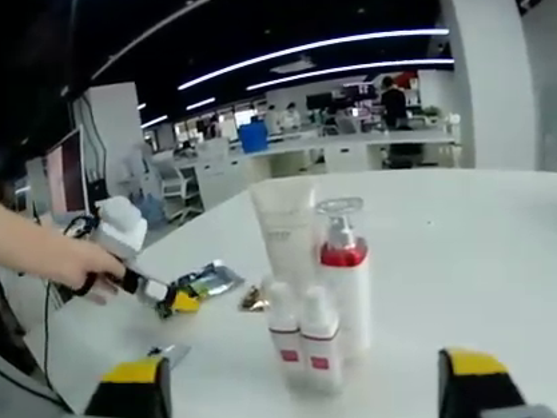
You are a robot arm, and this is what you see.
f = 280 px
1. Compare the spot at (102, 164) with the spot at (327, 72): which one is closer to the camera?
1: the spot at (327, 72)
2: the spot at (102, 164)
2
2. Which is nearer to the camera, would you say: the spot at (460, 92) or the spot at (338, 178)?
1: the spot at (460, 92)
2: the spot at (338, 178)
2
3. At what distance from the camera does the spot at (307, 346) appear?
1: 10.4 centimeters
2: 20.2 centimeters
2
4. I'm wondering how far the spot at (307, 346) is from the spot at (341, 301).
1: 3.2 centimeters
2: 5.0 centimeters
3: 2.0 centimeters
2
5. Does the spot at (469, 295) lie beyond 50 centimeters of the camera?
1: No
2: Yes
1
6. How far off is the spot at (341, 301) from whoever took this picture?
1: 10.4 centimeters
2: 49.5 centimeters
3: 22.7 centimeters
3
